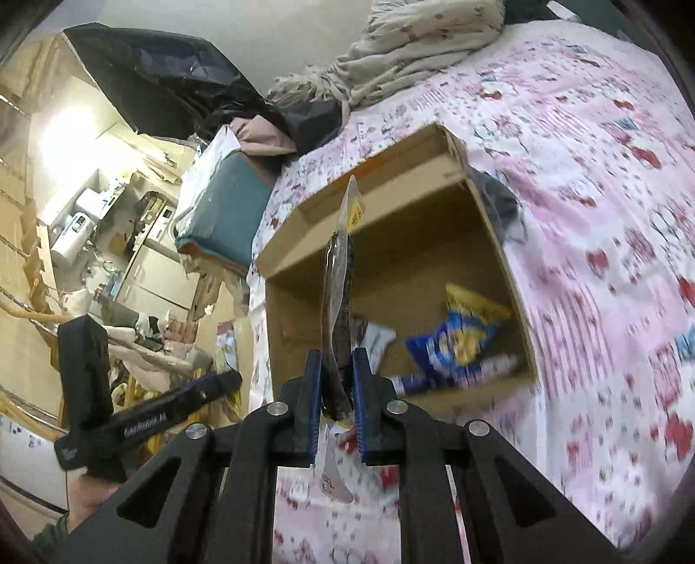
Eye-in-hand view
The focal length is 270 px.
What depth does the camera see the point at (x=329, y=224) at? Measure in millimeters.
About 372 mm
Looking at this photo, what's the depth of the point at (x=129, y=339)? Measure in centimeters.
About 116.1 cm
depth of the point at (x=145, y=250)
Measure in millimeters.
About 2231 mm
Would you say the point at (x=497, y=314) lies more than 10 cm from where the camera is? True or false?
True
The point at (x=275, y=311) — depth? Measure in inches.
About 13.8 in
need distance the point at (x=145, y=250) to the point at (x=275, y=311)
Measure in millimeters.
About 2702 mm
